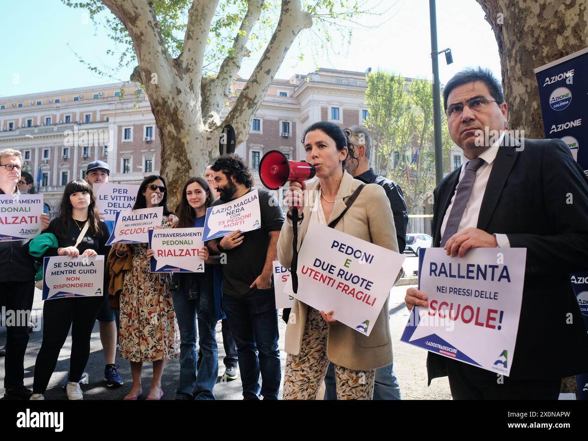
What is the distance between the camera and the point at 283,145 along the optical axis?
49186mm

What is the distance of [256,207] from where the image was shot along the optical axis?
3.71 metres

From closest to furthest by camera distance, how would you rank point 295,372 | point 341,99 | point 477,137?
point 477,137
point 295,372
point 341,99

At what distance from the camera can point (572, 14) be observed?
107 inches

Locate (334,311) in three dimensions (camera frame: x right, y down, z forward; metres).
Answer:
(0.24, 0.53, 2.44)

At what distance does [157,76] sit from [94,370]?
18.5ft

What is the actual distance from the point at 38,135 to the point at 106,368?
195 ft

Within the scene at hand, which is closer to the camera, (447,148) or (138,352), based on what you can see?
(138,352)

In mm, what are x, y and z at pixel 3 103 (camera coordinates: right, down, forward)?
(-45789, -18430, 66495)

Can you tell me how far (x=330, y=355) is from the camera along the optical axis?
2483 millimetres

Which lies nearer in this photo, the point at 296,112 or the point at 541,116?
the point at 541,116

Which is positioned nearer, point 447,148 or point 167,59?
point 167,59

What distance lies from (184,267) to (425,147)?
3801 centimetres

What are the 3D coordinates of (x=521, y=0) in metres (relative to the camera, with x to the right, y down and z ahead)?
(1.57, -1.52, 2.92)

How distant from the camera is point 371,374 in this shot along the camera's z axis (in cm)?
250

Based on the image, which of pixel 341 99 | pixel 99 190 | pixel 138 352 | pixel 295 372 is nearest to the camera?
pixel 295 372

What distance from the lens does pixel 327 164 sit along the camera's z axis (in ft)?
8.72

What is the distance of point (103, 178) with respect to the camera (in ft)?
19.9

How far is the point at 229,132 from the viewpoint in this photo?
21.2 ft

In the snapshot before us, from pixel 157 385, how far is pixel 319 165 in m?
3.05

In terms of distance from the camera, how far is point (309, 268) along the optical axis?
260 centimetres

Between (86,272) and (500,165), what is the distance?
3.97 metres

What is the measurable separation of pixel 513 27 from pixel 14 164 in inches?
193
